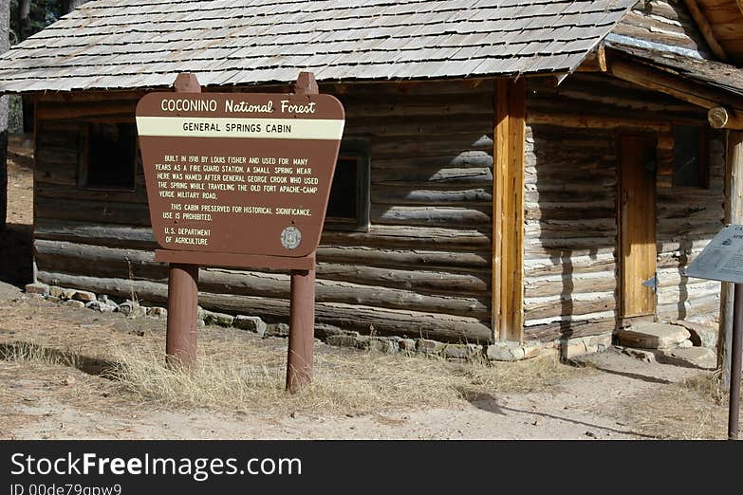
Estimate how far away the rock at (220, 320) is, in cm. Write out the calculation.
Edges: (202, 317), (233, 322)
Real size: about 37.7 cm
Size in the image = sqrt((233 - 202)^2 + (322 - 317)^2) = 31 px
Focal length: about 990 px
Depth = focal length * real size / size in the image = 990 * 37.7 / 31 = 1204.0 cm
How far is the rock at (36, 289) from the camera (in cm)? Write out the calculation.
Edges: (24, 286), (51, 293)
Real size: about 37.6 cm
Size in the image = sqrt((51 - 24)^2 + (293 - 286)^2) = 28 px
Depth = focal length * real size / size in the image = 990 * 37.6 / 28 = 1329.4 cm
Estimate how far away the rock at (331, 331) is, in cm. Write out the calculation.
Edges: (314, 329), (344, 334)
Real size: about 34.0 cm
Size in the image = sqrt((344 - 314)^2 + (334 - 329)^2) = 30 px
Depth = focal length * real size / size in the image = 990 * 34.0 / 30 = 1122.0 cm
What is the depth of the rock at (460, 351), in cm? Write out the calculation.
Edges: (443, 351), (482, 351)
Real size: about 38.8 cm
Size in the image = 482 - 443 = 39 px
Depth = focal length * real size / size in the image = 990 * 38.8 / 39 = 984.9 cm
